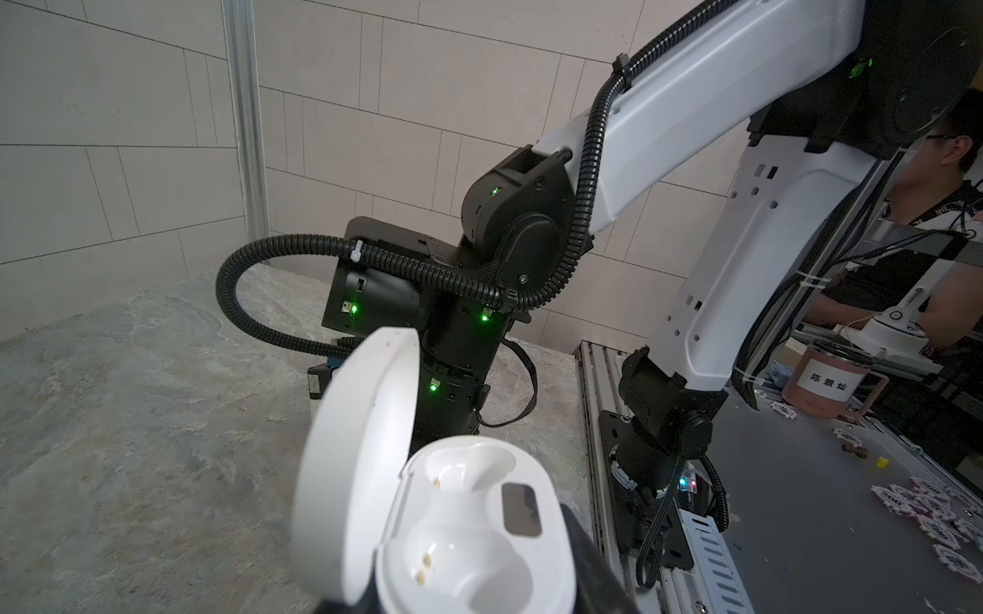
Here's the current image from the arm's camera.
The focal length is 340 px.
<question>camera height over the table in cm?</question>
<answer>29.1 centimetres</answer>
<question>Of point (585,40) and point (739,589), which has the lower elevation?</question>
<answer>point (739,589)</answer>
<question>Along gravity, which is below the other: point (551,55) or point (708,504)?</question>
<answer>point (708,504)</answer>
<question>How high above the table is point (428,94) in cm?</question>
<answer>36.6 centimetres</answer>
